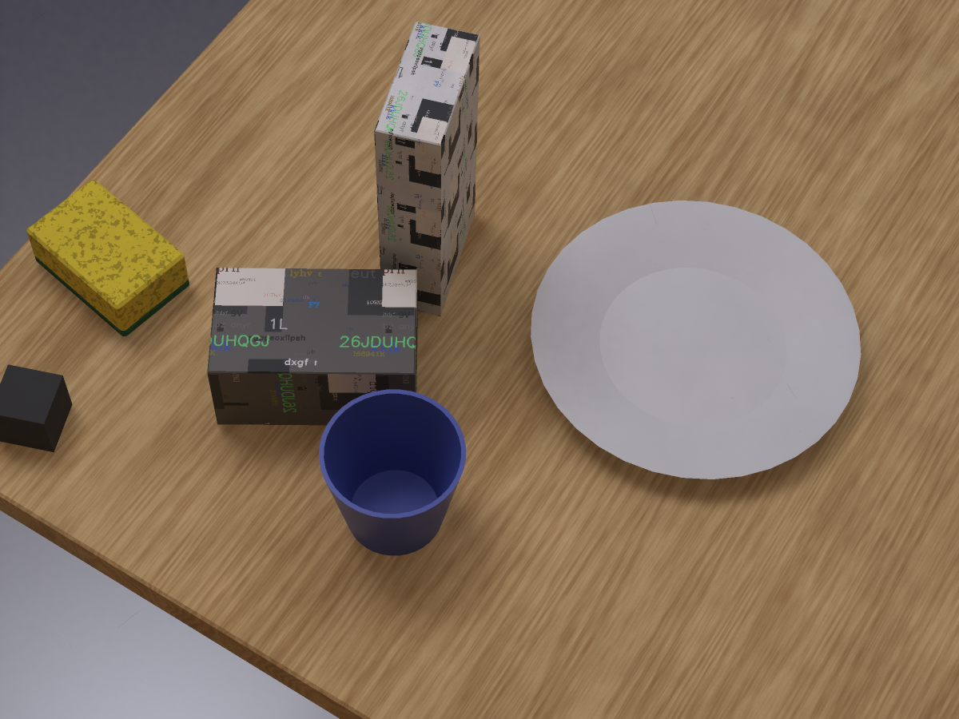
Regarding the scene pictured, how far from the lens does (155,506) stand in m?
1.203

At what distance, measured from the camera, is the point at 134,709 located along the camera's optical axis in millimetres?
2017

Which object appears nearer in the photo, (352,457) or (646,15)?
(352,457)

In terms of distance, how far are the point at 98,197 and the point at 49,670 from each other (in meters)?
0.901

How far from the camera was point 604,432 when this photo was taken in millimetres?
1220

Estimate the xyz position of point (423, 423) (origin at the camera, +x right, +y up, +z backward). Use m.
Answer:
(-0.035, -0.040, -1.173)

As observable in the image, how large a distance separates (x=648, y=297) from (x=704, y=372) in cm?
6.9

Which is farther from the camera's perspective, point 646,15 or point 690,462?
point 646,15

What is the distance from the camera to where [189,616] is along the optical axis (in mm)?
1173

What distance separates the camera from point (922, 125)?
137.9 cm

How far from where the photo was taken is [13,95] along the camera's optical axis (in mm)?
2457

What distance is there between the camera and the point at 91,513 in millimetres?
1199

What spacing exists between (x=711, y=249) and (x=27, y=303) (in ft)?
1.546

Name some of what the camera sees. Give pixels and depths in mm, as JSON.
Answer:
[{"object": "sponge", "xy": [109, 257], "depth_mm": 1259}, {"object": "cube", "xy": [33, 407], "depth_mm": 1196}]

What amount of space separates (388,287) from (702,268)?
23.1 cm

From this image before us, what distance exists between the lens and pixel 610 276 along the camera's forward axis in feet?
4.243

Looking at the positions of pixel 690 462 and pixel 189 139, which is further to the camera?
pixel 189 139

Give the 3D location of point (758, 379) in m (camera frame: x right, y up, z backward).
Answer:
(0.186, -0.013, -1.257)
